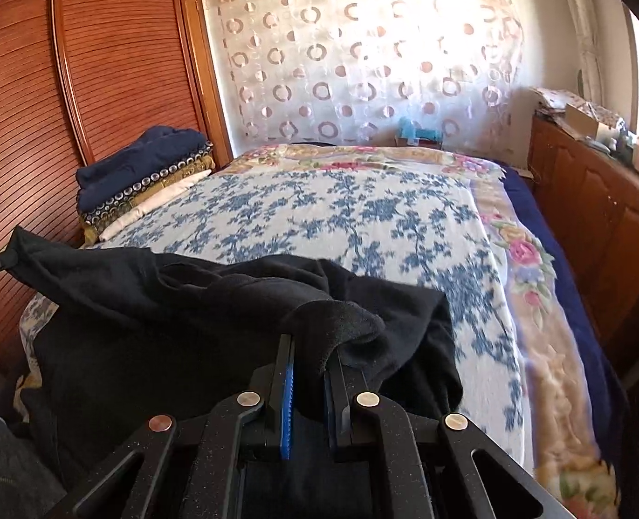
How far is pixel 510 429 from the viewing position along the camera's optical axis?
0.137m

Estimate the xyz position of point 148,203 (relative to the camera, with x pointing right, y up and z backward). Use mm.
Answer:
(-303, 105, -458)

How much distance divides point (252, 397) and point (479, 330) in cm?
19.6

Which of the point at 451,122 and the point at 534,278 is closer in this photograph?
the point at 534,278

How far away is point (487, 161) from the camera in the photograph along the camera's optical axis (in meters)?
1.199

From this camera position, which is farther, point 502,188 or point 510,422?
point 502,188

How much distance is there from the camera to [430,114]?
5.346 ft

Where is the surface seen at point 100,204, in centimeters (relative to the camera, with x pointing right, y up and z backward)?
(-36.2, 10.0, -38.8)

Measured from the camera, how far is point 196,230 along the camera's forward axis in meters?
0.380

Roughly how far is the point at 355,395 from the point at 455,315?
0.576ft

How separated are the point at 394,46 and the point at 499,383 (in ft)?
6.334

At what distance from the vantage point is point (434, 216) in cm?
33.8

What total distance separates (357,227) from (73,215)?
0.847 metres

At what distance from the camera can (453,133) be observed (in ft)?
5.339

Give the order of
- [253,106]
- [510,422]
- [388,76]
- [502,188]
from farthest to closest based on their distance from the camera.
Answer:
[253,106], [388,76], [502,188], [510,422]

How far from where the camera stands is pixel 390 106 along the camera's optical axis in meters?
1.691

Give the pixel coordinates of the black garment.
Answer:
[196,308]

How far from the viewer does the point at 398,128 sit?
5.787ft
